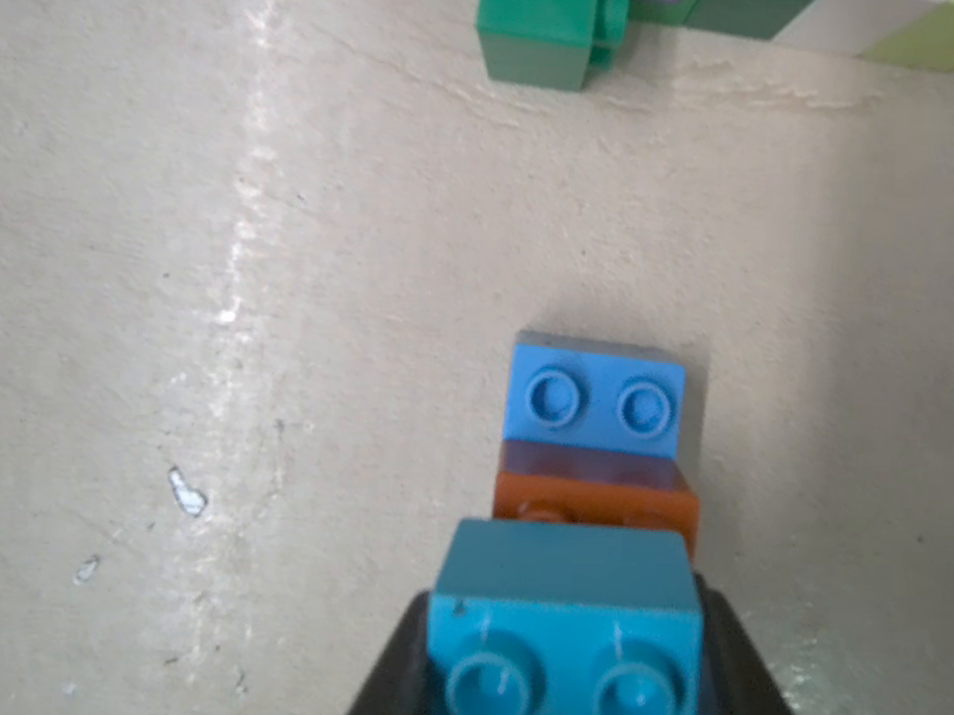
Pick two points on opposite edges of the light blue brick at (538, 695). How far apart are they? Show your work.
True size ≈ 3.0 cm
Edge pixels: (435, 691), (697, 702)
Size in the image = √((697 − 435)² + (702 − 691)²) = 262 px
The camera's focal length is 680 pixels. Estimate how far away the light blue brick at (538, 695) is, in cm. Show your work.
Distance from the camera = focal length × true size ÷ size in the image = 680 × 3.0 ÷ 262 = 7.8 cm
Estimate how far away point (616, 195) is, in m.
0.14
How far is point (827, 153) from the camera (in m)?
0.14
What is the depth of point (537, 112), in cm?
14.0
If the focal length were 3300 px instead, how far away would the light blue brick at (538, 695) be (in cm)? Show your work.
Distance from the camera = focal length × true size ÷ size in the image = 3300 × 3.0 ÷ 262 = 37.8 cm
